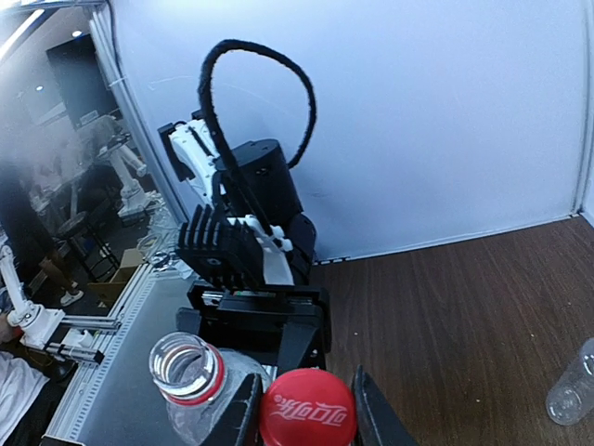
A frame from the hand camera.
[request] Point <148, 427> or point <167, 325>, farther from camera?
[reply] Point <167, 325>.
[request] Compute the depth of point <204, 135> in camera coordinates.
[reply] 41.6 cm.
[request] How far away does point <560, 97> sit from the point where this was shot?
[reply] 48.6 cm.
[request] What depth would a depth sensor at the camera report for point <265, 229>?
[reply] 17.4 cm.
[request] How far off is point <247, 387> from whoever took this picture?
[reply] 8.1 cm.
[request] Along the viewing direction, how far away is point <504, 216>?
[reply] 65.8 cm.
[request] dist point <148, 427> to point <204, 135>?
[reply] 52.5 cm.
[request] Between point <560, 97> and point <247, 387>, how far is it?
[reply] 77.4 cm.
